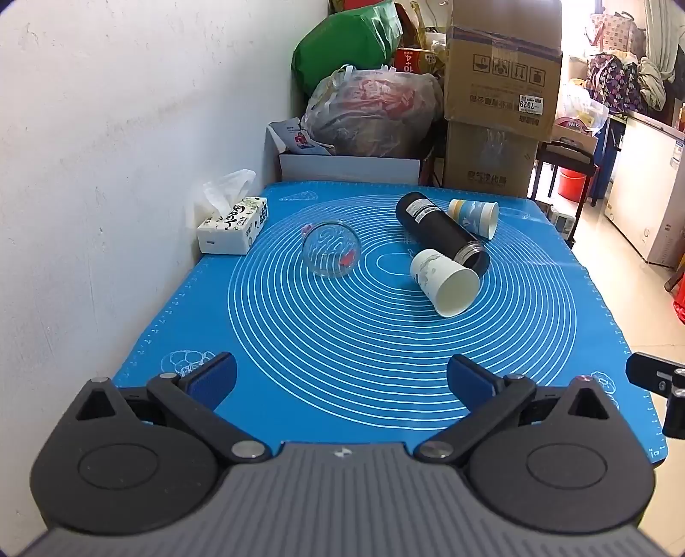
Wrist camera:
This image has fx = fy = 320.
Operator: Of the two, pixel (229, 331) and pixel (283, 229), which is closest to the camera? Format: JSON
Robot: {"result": "pixel (229, 331)"}
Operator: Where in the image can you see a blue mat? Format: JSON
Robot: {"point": [364, 343]}
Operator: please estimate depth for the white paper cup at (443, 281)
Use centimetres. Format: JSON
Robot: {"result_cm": 35.7}
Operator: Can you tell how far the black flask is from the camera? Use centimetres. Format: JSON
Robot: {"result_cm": 45.4}
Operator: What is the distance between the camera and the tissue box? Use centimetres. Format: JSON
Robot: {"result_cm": 49.0}
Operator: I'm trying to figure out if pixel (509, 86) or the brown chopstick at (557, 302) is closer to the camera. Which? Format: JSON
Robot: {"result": null}
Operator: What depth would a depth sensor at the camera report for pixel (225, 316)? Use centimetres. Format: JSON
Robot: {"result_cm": 40.0}
